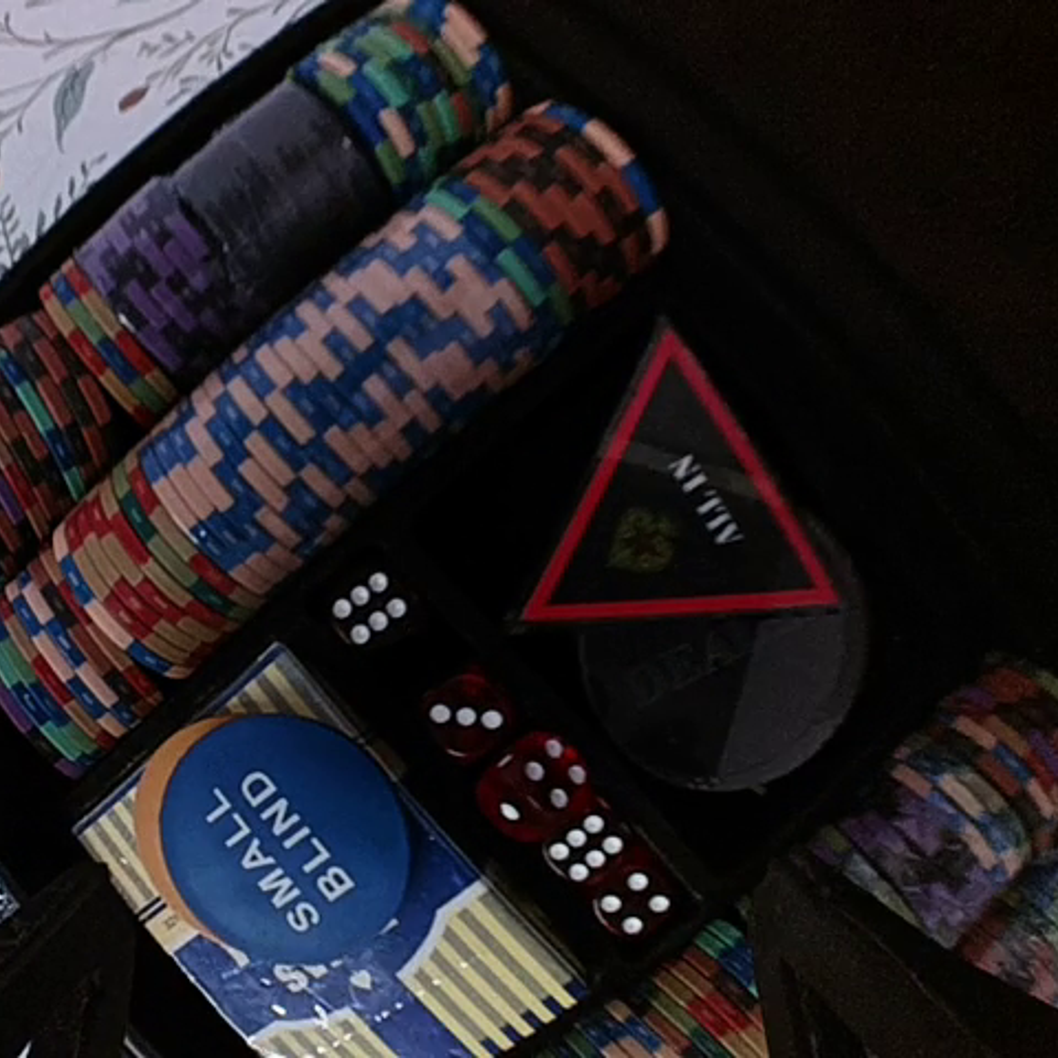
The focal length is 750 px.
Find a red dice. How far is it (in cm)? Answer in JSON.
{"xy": [532, 792], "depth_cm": 13.5}
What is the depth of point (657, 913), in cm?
12.8
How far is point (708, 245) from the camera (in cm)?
12.3
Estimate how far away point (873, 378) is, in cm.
11.7
